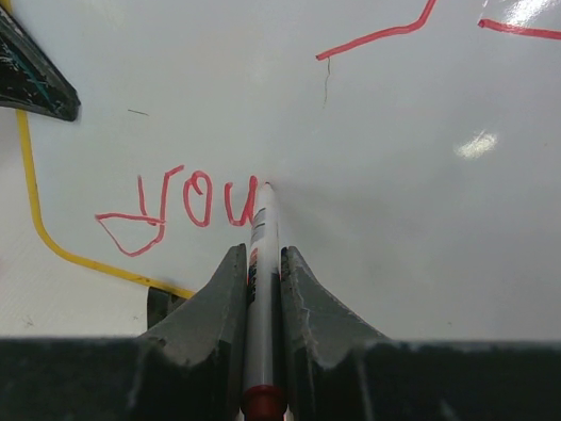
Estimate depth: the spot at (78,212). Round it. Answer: The camera is 27 centimeters from the spot at (78,212).
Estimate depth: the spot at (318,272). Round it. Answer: The camera is 25 centimeters from the spot at (318,272).
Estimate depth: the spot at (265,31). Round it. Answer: The camera is 20 centimeters from the spot at (265,31).
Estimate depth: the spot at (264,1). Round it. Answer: The camera is 19 centimeters from the spot at (264,1).
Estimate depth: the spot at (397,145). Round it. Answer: The camera is 21 centimeters from the spot at (397,145).
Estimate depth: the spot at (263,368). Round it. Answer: The camera is 9 centimeters from the spot at (263,368).
